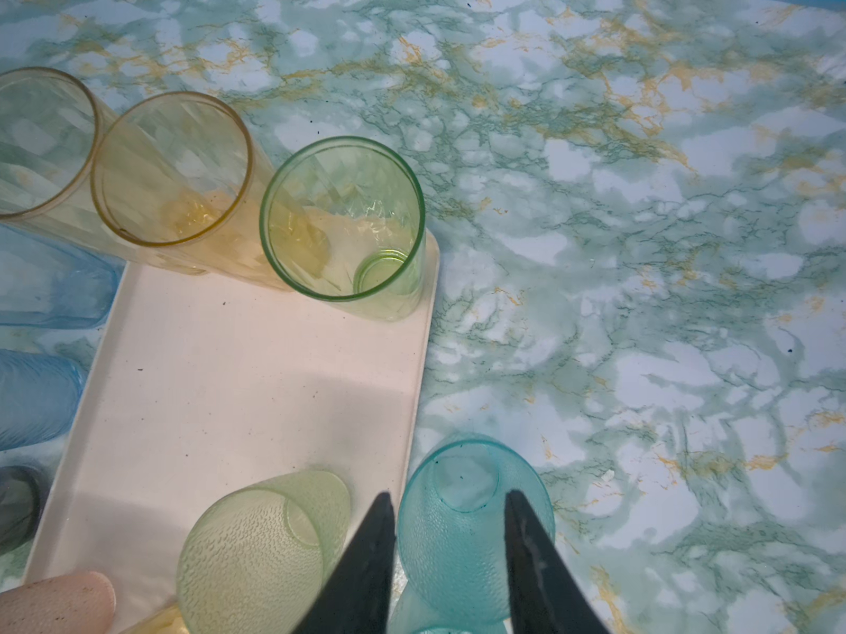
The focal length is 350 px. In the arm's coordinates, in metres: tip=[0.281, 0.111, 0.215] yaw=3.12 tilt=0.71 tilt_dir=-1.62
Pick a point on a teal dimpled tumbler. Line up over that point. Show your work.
Teal dimpled tumbler: pixel (460, 597)
Going straight down, the gripper lands at: (436, 460)
Gap right in the picture ≈ 0.012 m
Gap up in the picture ≈ -0.058 m
Picture right, in the arm's axes = (cos(yaw), sin(yaw)) = (cos(3.12), sin(3.12)) = (-1.000, 0.022)
Picture up, in the arm's axes = (-sin(yaw), cos(yaw)) = (-0.022, -1.000)
Move = gap right × picture right + gap up × picture up = 0.012 × (-1.000, 0.022) + (-0.058) × (-0.022, -1.000) = (-0.011, 0.058) m
Goal = tip + move = (0.281, 0.111) + (-0.011, 0.058) = (0.270, 0.169) m
Distance to move = √((-0.011)² + 0.058²) = 0.059 m
Lined up before the move (within 0.02 m)? 0.059 ≥ 0.02, so no
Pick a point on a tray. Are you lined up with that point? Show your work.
Tray: pixel (245, 384)
Going straight down, the gripper lands at: (436, 460)
Gap right in the picture ≈ -0.160 m
Gap up in the picture ≈ 0.041 m
Picture right, in the arm's axes = (cos(yaw), sin(yaw)) = (cos(3.12), sin(3.12)) = (-1.000, 0.022)
Picture up, in the arm's axes = (-sin(yaw), cos(yaw)) = (-0.022, -1.000)
Move = gap right × picture right + gap up × picture up = -0.160 × (-1.000, 0.022) + 0.041 × (-0.022, -1.000) = (0.159, -0.045) m
Goal = tip + move = (0.281, 0.111) + (0.159, -0.045) = (0.440, 0.066) m
Distance to move = √(0.159² + (-0.045)²) = 0.165 m
Lined up (within 0.02 m)? 0.165 ≥ 0.02, so no
